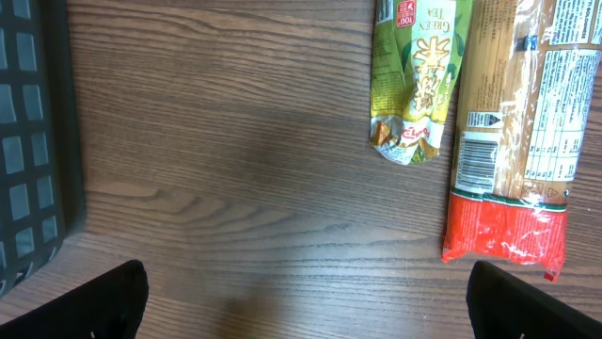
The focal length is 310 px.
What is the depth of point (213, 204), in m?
0.292
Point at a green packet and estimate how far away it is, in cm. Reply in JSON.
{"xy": [420, 29], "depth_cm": 18.7}
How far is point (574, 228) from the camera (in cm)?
25.0
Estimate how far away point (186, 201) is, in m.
0.296
